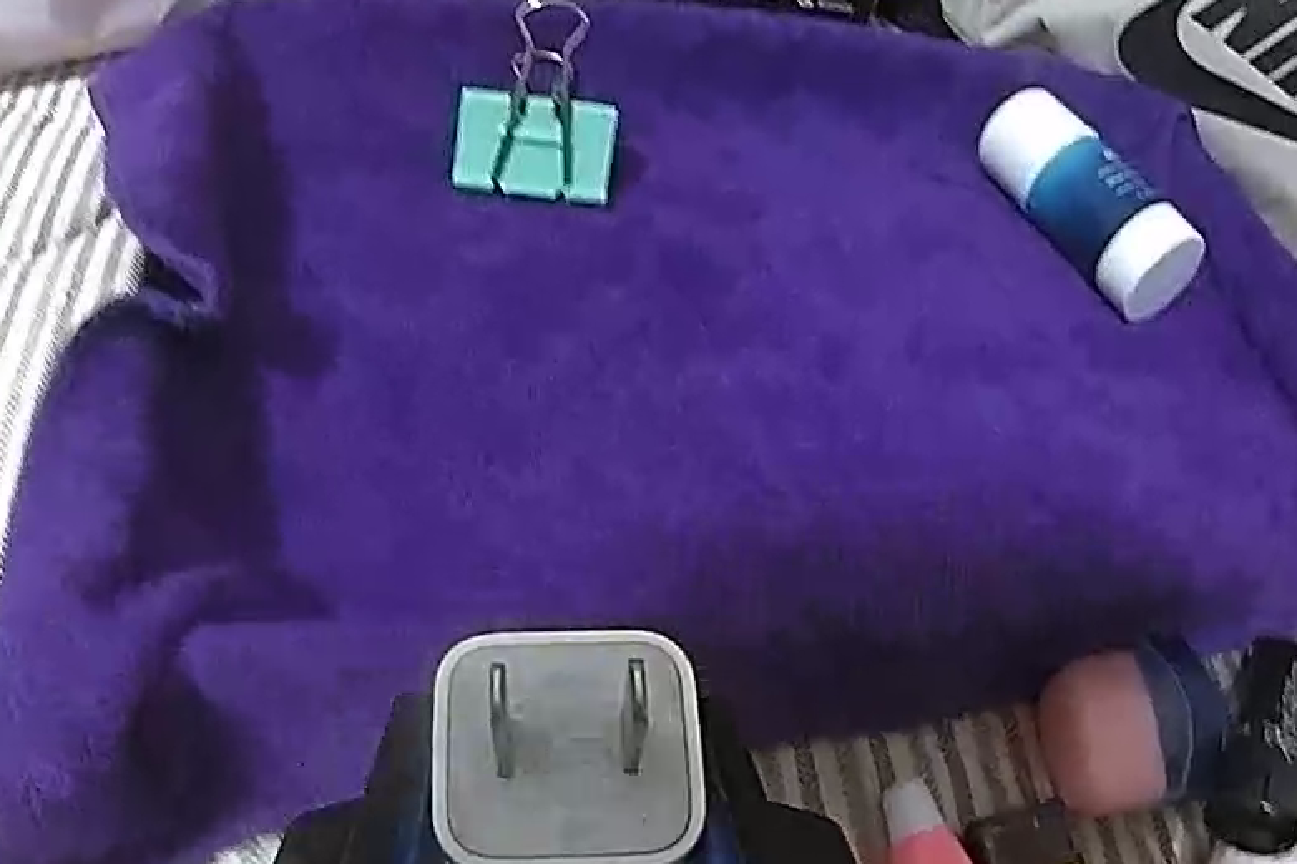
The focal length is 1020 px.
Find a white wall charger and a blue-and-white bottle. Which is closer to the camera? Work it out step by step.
White wall charger: at (570, 768), depth ≈ 10.0 cm
Blue-and-white bottle: at (1085, 203), depth ≈ 27.1 cm
Comparison: 10.0 < 27.1
Closer: white wall charger
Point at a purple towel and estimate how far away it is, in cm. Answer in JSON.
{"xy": [661, 427], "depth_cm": 22.4}
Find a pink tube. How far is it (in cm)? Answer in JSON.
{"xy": [935, 859], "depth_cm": 16.4}
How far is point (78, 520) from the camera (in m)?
0.15
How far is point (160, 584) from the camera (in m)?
0.15
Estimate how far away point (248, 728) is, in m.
0.15
